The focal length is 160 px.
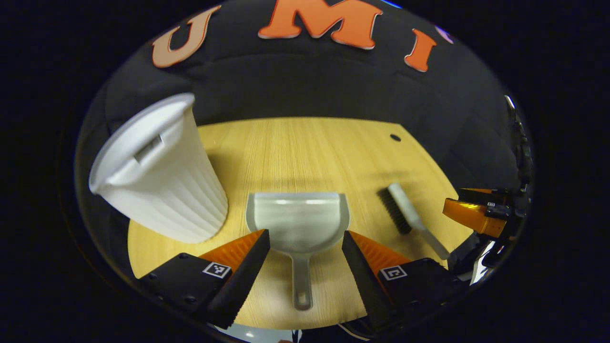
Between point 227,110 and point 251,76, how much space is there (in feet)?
0.516

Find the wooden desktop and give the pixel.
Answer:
[310, 147]

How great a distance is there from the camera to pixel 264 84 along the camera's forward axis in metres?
0.371

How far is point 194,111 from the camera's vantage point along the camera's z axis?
38.4cm

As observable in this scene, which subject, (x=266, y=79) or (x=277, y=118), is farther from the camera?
(x=277, y=118)

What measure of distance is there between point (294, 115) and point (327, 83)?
0.170 metres

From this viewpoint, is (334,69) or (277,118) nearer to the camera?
(334,69)

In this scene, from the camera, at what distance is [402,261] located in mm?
73

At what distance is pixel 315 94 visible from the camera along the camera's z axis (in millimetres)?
426

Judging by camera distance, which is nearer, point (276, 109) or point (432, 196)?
point (432, 196)

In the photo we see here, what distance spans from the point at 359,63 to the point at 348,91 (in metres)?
0.125

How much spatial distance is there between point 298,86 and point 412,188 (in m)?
0.464

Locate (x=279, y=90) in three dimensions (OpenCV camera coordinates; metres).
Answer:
(-0.075, -0.292, 0.400)

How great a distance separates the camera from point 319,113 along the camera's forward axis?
49.1 cm

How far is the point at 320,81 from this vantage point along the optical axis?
0.385 meters

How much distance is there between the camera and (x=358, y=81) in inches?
15.22

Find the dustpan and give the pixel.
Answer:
(298, 219)

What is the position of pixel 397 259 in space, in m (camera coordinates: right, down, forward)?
(0.067, 0.070, 0.078)

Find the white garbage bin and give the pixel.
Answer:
[162,171]

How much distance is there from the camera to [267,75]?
1.141ft
